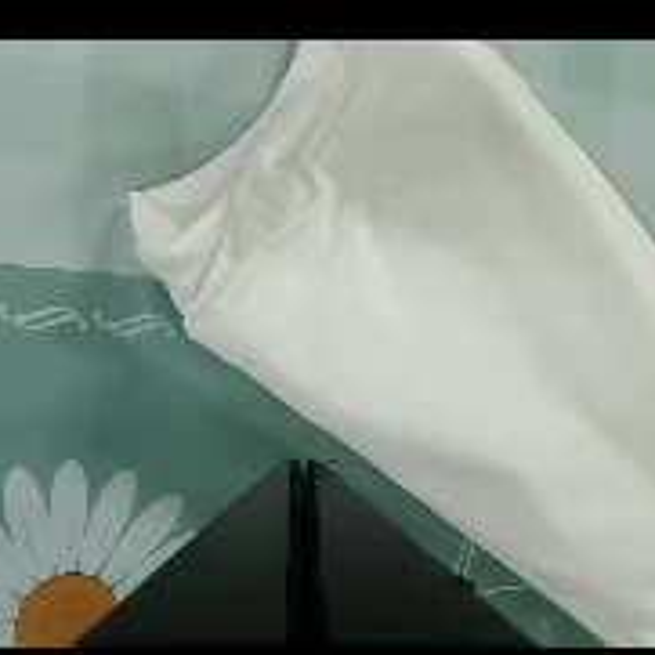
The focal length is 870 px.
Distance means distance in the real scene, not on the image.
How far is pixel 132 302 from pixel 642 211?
0.28m

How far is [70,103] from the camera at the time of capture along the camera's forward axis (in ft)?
1.07

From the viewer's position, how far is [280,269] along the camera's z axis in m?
0.36

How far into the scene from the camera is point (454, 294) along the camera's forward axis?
1.311 ft

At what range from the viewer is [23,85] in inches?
12.60

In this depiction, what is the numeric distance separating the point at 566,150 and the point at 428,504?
0.19 metres

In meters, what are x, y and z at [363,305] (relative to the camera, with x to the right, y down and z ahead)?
(0.016, -0.009, 0.378)

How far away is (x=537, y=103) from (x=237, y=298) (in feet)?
0.61

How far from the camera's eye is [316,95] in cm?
37.5

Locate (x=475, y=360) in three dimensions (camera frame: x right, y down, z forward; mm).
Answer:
(68, 15, 399)

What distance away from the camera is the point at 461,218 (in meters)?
0.41

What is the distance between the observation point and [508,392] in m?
0.40

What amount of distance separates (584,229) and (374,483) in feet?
0.56

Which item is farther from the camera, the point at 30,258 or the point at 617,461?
the point at 617,461

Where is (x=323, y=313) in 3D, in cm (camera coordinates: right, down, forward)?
(-0.2, -0.6, 37.0)

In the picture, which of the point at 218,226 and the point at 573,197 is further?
the point at 573,197

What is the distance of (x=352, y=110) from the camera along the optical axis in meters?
0.38

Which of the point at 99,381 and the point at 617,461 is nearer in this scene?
the point at 99,381

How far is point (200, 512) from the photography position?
0.34 meters

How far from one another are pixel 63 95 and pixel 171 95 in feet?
0.14

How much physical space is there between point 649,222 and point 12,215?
0.32 meters
